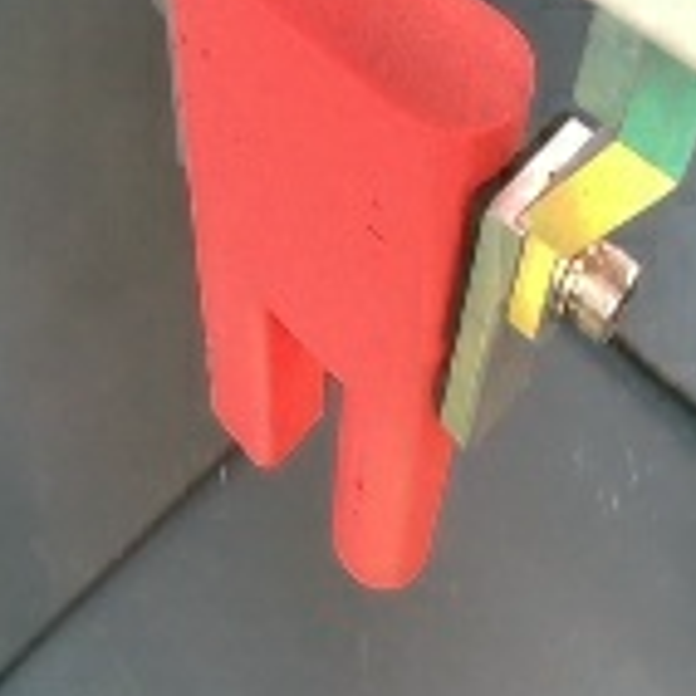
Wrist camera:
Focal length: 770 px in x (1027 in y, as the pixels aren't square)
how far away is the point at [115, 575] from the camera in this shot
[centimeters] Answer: About 31.8 cm.
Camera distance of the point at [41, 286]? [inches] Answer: About 11.5 in.
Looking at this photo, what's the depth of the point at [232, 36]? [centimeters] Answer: About 13.1 cm.
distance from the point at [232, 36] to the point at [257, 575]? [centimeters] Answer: About 22.3 cm.
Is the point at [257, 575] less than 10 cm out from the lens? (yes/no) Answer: No.
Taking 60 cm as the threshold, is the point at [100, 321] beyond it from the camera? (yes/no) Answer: No.
